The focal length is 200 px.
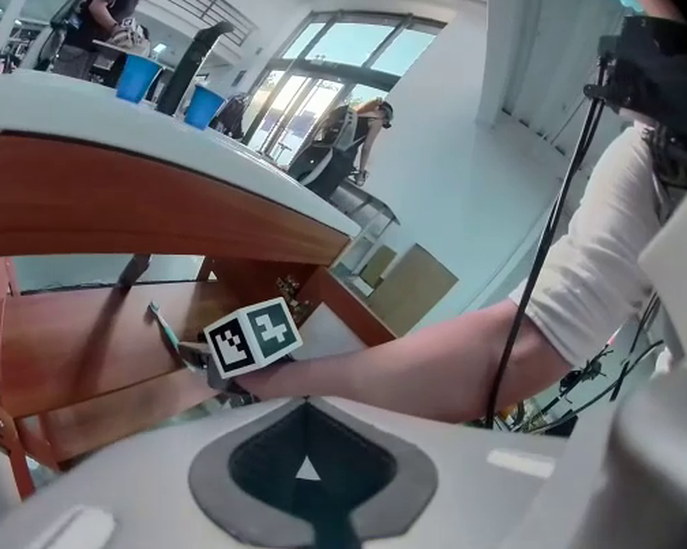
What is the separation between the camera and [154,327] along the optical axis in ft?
0.93

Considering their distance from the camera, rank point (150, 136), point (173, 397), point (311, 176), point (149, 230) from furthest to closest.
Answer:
point (311, 176) > point (173, 397) > point (149, 230) > point (150, 136)

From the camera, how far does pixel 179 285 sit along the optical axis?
1.323 ft

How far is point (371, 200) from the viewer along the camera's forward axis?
1.97 meters

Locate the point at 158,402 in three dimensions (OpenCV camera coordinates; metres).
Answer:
(-0.480, 0.335, 0.345)

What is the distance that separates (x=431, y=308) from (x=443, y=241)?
72.7 cm

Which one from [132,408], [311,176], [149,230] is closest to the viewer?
[149,230]

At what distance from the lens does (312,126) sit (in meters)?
3.05

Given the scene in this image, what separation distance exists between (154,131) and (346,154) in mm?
1823

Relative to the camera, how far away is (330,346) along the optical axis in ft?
1.33

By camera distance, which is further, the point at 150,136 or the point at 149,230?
the point at 149,230

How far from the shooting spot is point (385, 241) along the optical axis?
236.5 cm

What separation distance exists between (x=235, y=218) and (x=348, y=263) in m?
2.13

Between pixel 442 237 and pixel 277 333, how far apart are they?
7.634 feet

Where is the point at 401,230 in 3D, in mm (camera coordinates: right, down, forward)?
(650, -490, 2311)

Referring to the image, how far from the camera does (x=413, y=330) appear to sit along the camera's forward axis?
7.374ft

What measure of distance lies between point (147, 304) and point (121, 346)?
117 millimetres

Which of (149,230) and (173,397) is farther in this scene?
(173,397)

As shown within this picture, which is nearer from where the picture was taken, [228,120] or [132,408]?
[132,408]

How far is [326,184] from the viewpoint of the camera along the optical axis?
5.862 ft

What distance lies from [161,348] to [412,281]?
227.8cm

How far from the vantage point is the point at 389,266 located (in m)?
2.35

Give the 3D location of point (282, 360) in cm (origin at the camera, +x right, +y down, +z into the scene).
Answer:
(-6.8, 9.9, 21.6)
